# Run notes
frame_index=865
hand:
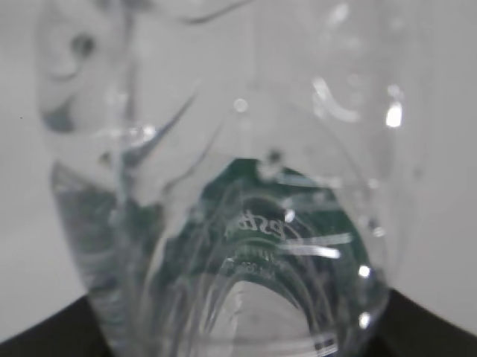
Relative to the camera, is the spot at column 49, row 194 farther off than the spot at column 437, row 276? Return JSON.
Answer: {"answer": false}
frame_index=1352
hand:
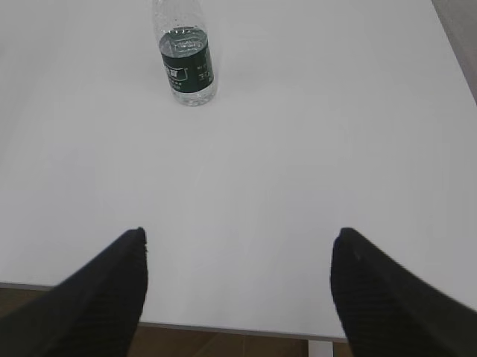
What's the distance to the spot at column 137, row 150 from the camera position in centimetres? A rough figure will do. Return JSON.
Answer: {"answer_cm": 44}
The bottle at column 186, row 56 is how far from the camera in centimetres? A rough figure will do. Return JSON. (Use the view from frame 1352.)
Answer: {"answer_cm": 42}
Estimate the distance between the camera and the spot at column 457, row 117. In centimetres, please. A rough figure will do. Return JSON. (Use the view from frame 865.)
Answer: {"answer_cm": 37}
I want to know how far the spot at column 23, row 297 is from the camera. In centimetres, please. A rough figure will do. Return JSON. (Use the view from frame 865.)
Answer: {"answer_cm": 24}
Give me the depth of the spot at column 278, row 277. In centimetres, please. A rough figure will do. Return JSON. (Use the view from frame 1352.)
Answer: {"answer_cm": 34}
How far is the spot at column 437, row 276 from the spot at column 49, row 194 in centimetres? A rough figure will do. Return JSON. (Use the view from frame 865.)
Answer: {"answer_cm": 36}
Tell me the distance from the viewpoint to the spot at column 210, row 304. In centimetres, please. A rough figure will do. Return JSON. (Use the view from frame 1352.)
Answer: {"answer_cm": 33}
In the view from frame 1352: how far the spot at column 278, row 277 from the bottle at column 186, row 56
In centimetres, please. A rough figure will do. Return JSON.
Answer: {"answer_cm": 26}
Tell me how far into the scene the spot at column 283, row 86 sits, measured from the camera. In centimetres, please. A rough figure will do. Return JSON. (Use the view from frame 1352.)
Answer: {"answer_cm": 50}
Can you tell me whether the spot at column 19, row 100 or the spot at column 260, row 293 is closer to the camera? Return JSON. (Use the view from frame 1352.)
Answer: {"answer": "spot at column 260, row 293"}
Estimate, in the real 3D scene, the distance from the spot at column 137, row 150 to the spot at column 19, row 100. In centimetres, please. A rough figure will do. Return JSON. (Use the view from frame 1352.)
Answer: {"answer_cm": 20}
